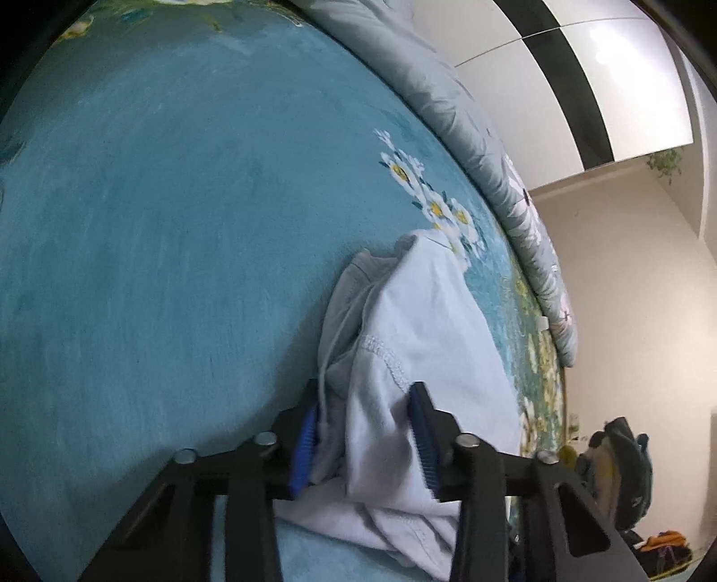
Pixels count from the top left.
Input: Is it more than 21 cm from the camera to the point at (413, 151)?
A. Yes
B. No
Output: A
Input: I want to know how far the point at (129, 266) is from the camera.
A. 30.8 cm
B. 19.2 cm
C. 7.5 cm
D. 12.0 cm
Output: C
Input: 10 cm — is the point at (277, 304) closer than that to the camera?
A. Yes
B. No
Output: B
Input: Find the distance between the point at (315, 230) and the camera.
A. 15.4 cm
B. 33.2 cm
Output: A
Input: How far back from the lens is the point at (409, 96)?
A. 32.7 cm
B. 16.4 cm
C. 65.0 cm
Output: A
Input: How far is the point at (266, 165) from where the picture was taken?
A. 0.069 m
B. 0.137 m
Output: B
